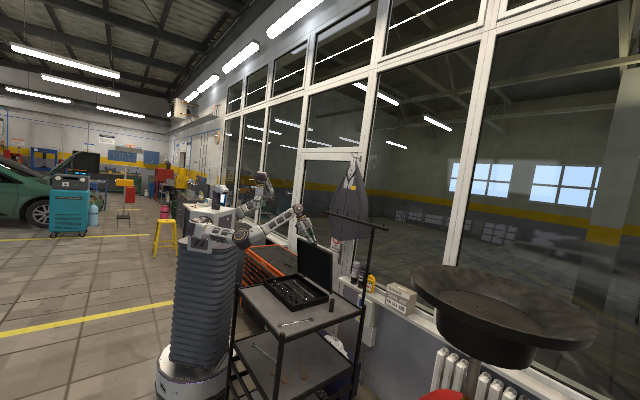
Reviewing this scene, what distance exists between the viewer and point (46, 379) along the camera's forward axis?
1883 mm

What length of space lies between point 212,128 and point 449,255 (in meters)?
6.19

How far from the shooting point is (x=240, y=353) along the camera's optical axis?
154.4 cm

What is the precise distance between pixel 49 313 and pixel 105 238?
115.83 inches

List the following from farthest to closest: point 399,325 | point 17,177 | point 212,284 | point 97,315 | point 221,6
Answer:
point 17,177 > point 221,6 > point 97,315 > point 399,325 > point 212,284

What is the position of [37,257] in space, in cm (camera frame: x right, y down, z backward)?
(-442.4, 90.0, -387.1)

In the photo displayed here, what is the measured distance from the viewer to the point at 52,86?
369.81 inches

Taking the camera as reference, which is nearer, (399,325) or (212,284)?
(212,284)

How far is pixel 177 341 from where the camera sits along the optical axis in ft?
6.06

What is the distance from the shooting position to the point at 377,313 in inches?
82.53

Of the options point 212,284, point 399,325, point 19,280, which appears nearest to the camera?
point 212,284

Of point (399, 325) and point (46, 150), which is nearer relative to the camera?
point (399, 325)

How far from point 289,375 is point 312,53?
3223mm

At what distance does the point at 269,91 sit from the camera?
3843mm

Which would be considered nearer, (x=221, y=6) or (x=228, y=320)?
(x=228, y=320)

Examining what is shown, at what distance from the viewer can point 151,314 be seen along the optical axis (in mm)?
2816

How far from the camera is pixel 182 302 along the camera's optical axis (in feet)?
5.98

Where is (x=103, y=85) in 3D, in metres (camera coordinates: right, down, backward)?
(-8.789, -4.648, -10.035)

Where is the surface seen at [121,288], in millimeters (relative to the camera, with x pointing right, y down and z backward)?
(-2634, 1174, -3281)

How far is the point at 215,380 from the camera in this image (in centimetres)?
181.4

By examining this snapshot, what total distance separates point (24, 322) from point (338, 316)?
324.1 cm

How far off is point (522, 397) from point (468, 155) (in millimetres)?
1372

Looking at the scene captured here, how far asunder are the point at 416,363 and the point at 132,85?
14.12 meters
